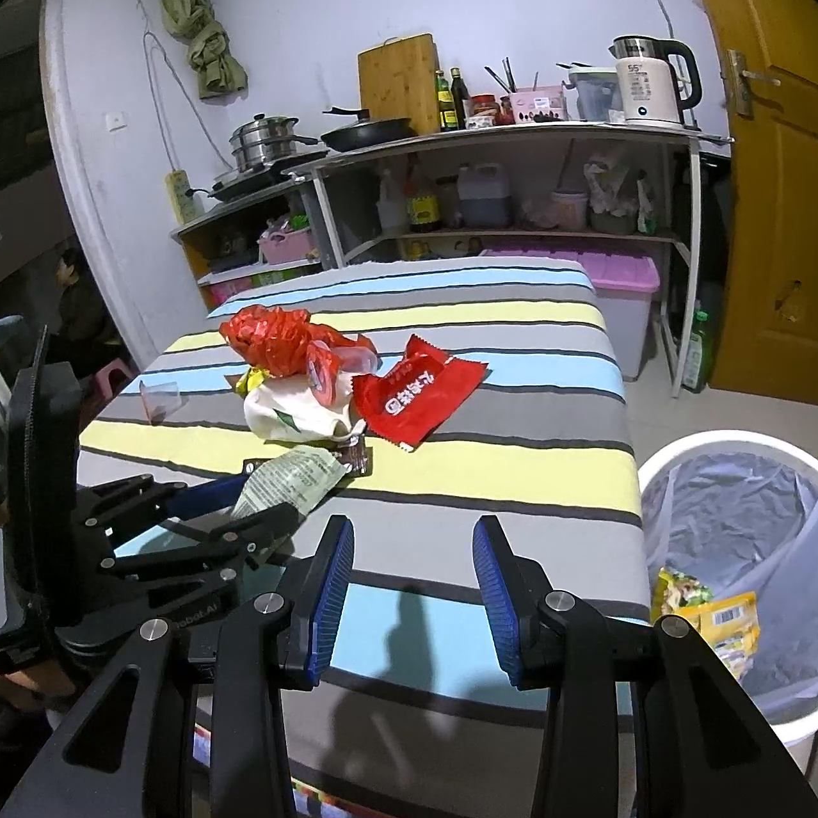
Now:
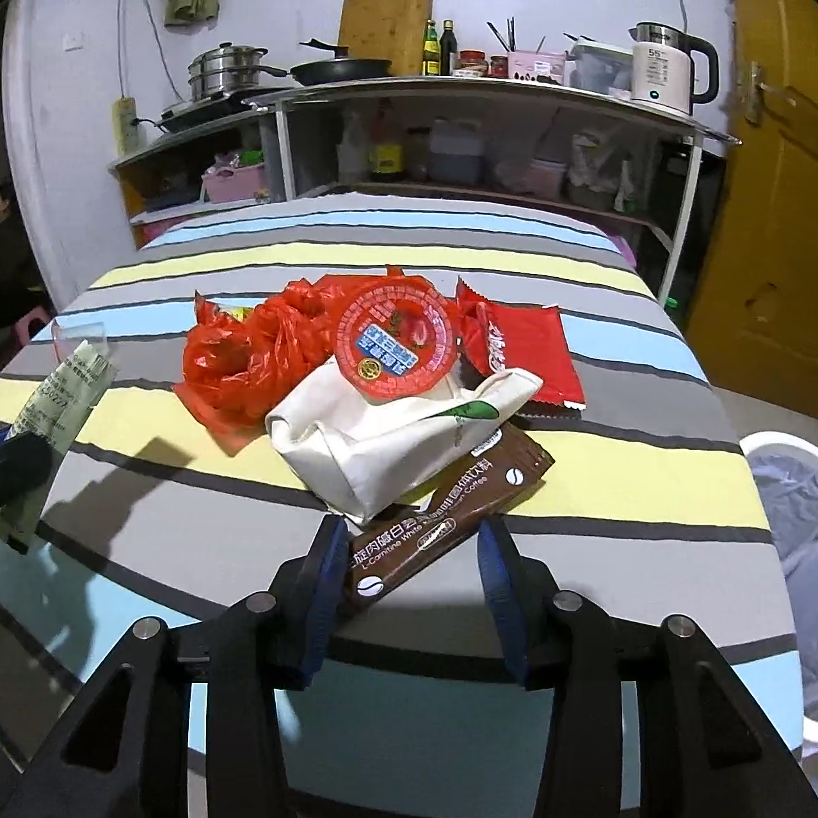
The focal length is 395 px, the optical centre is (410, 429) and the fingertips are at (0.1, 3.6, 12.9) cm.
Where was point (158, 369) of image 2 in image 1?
[216, 414]
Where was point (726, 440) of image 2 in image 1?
[608, 439]
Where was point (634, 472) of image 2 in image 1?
[500, 466]
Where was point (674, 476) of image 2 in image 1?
[540, 469]
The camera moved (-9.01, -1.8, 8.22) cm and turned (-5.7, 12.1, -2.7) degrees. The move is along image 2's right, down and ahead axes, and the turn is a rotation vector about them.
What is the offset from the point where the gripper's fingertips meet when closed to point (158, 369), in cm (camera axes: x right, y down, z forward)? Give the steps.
Match in image 1: (216, 414)
Lens distortion: too large to triangulate
Estimated depth ≈ 20.2 cm
Right of the camera ≈ -15.3 cm
Down from the camera ≈ -3.6 cm
From the fingertips = (right, down, depth) − fingertips = (-15.3, -3.6, 20.2) − (0.1, 3.6, 12.9) = (-15.4, -7.2, 7.3) cm
If I closed now, would that point be between the fingertips? no
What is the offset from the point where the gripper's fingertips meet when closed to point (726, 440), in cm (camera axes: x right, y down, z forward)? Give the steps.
Match in image 1: (608, 439)
Lens distortion: too large to triangulate
Estimated depth ≈ 15.5 cm
Right of the camera ≈ 16.4 cm
Down from the camera ≈ 0.6 cm
From the fingertips = (right, down, depth) − fingertips = (16.4, 0.6, 15.5) − (0.1, 3.6, 12.9) = (16.3, -3.0, 2.6) cm
If I closed now, would that point be between the fingertips? no
